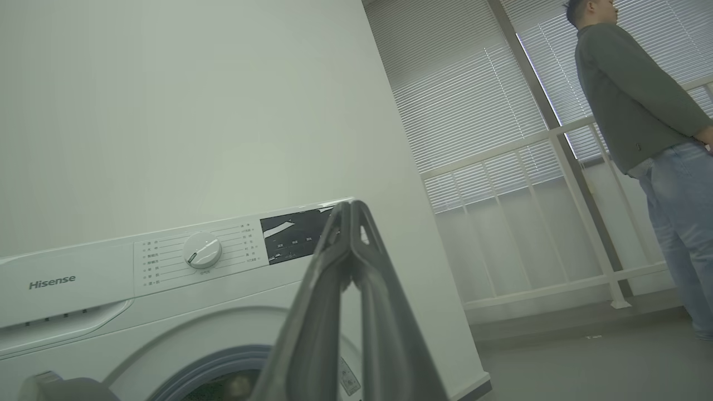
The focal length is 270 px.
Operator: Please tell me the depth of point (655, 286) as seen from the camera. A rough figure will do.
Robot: Depth: 154 centimetres.
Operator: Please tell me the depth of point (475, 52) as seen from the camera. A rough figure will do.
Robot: Depth: 189 centimetres.
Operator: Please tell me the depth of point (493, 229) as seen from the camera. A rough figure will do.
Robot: Depth: 188 centimetres.
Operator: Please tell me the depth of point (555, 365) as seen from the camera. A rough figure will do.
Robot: Depth: 121 centimetres.
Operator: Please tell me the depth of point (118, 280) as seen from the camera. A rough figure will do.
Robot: Depth: 38 centimetres.
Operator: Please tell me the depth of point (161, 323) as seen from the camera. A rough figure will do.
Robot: Depth: 38 centimetres.
